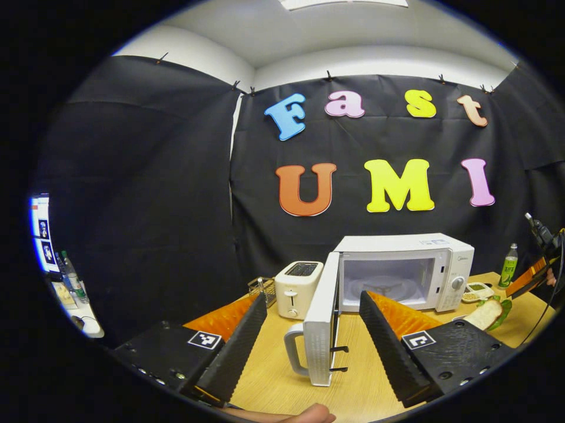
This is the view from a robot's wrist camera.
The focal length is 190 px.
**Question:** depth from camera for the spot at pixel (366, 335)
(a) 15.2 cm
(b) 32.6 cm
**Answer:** (b) 32.6 cm

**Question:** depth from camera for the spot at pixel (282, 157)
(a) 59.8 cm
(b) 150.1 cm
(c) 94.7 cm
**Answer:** (c) 94.7 cm

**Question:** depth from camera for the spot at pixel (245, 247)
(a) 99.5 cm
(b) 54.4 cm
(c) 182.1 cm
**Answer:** (a) 99.5 cm

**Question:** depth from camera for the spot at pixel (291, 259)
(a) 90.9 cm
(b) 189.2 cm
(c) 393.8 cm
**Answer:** (a) 90.9 cm

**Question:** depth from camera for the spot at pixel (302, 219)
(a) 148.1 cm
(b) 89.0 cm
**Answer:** (b) 89.0 cm

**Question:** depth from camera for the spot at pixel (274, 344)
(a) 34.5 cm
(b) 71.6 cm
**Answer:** (a) 34.5 cm

